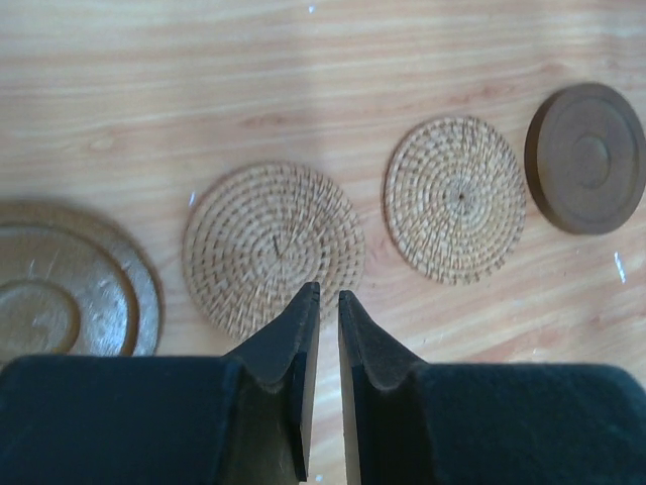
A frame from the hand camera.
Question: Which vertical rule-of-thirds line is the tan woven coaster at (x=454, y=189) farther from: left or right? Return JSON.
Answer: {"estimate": "left"}

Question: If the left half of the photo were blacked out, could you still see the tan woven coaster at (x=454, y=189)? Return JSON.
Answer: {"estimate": "yes"}

